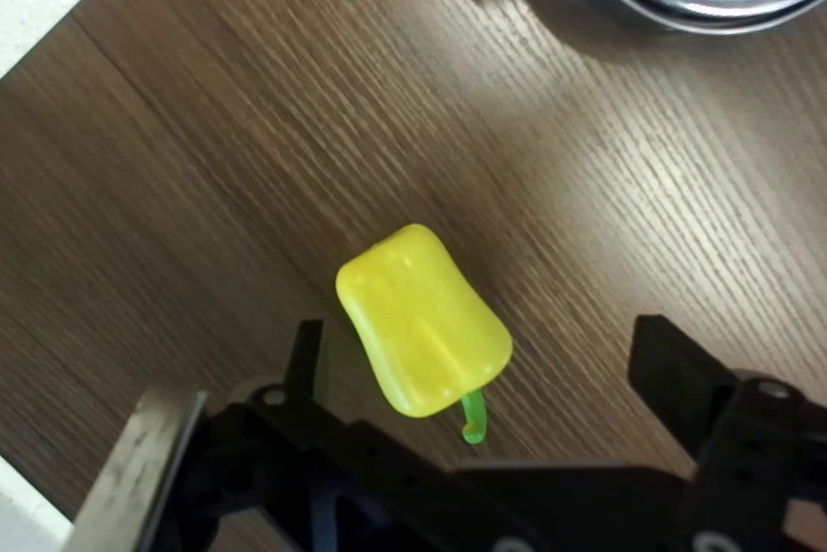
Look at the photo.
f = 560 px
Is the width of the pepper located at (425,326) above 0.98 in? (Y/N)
Y
